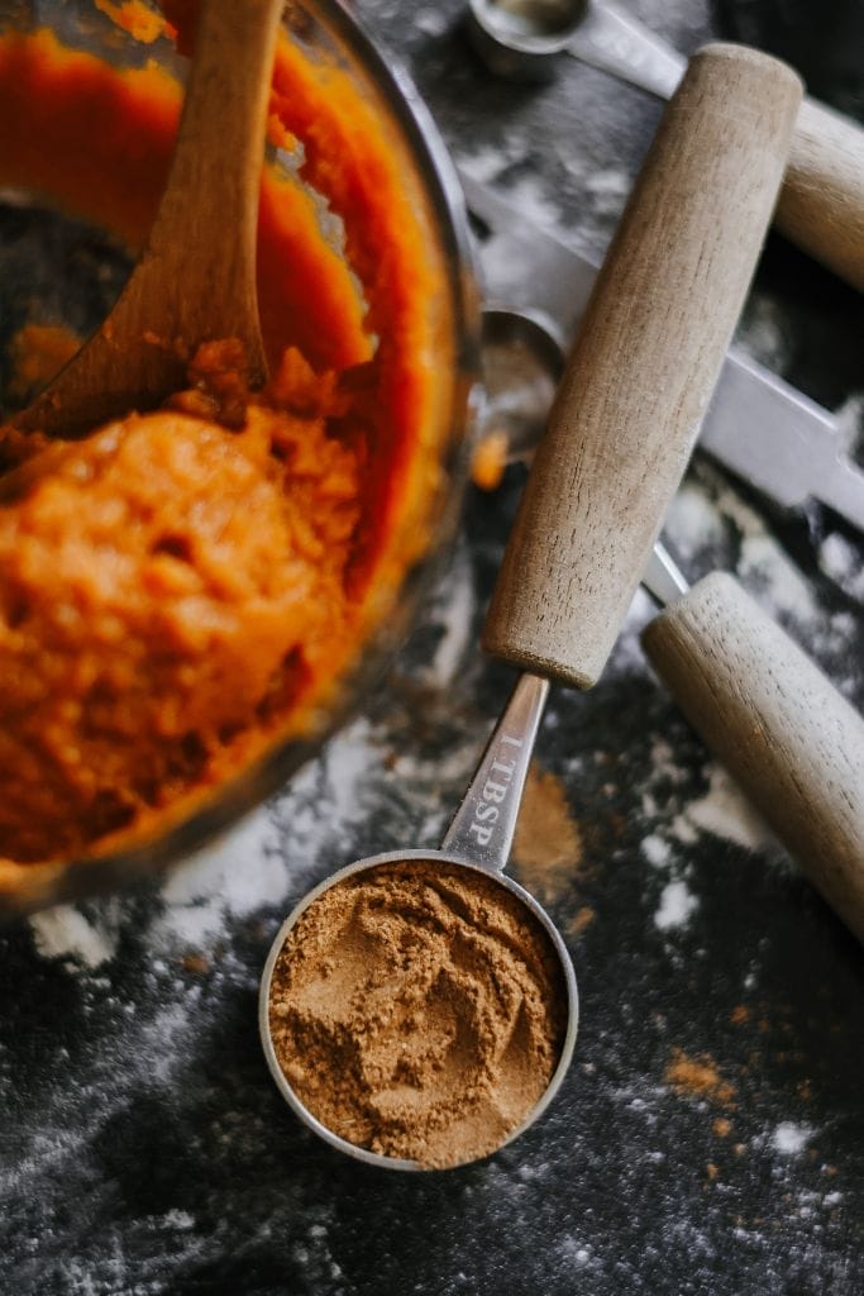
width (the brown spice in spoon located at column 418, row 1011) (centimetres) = 4.0
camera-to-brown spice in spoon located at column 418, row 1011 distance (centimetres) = 24.4
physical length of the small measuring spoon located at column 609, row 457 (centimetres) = 15.4
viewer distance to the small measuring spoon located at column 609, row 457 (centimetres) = 24.6
